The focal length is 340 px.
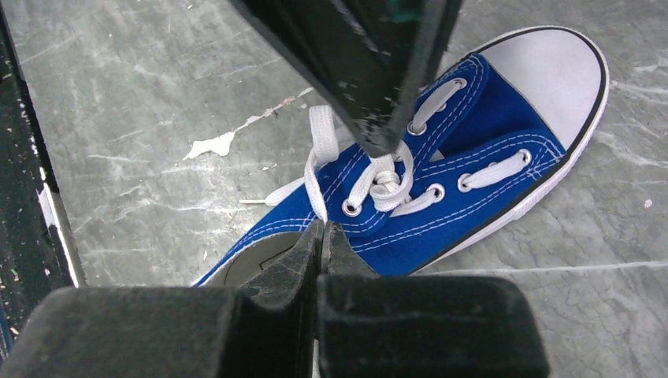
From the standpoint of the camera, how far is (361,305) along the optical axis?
3.3 cm

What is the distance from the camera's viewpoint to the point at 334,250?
0.347 feet

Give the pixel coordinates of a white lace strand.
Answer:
(310, 172)

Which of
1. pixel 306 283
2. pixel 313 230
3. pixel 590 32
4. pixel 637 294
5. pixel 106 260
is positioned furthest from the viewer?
pixel 106 260

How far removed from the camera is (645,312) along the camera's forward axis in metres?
0.186

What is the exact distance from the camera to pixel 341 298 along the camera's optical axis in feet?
0.109

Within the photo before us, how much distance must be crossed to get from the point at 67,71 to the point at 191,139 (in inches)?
5.06

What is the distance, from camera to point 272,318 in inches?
1.79

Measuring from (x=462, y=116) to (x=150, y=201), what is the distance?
0.213m

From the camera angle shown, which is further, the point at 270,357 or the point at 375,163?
the point at 375,163

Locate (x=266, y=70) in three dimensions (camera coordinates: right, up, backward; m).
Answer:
(-0.052, 0.083, -0.242)

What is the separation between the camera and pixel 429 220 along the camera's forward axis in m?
0.167

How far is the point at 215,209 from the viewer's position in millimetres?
232

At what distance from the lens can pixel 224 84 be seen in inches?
9.66

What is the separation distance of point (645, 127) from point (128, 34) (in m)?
0.363

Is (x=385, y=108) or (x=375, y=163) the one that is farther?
(x=375, y=163)

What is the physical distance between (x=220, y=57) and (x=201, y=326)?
10.02 inches

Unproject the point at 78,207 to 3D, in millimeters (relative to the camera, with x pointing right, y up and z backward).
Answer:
(-193, -15, -249)
